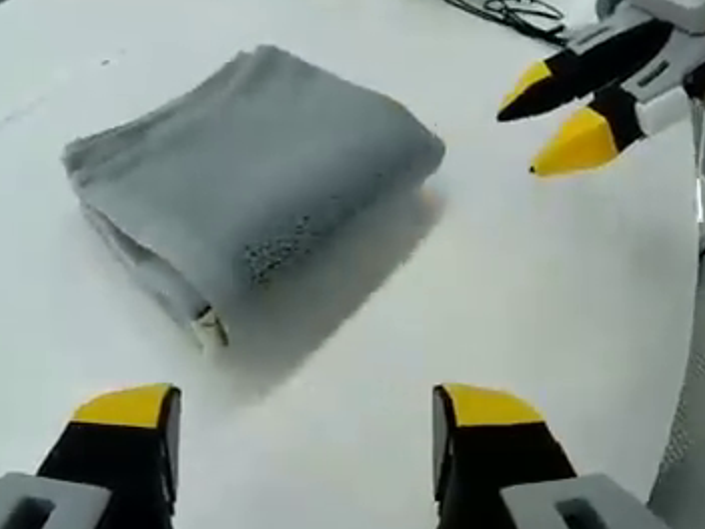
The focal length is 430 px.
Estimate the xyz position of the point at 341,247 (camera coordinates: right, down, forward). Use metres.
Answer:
(-0.007, -0.010, 0.251)

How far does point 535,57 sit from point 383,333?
455mm

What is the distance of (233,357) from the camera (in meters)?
0.201

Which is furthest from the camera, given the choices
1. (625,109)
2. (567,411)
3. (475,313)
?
(475,313)

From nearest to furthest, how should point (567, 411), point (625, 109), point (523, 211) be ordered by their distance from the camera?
point (625, 109) < point (567, 411) < point (523, 211)

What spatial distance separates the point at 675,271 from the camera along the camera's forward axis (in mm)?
268

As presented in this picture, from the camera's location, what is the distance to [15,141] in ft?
0.919

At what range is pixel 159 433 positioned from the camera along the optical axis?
81 mm

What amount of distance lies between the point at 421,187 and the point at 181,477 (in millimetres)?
233

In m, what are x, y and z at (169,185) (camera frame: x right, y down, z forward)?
(-0.096, -0.039, 0.205)

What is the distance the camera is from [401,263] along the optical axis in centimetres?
24.9

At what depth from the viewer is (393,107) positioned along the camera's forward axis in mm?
243

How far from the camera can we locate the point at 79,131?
0.295 meters

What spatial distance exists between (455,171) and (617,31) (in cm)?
16.0

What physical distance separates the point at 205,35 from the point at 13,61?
276 mm

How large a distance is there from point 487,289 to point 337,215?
102 mm

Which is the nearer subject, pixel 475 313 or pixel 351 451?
pixel 351 451

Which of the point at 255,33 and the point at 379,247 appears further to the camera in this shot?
the point at 255,33

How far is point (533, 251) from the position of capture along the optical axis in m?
0.265

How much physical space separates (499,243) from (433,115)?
0.146 m

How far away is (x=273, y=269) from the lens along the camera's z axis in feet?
0.606

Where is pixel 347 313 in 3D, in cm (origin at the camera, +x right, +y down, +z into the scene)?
(-0.3, 2.6, 22.5)

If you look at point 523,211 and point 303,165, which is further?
point 523,211
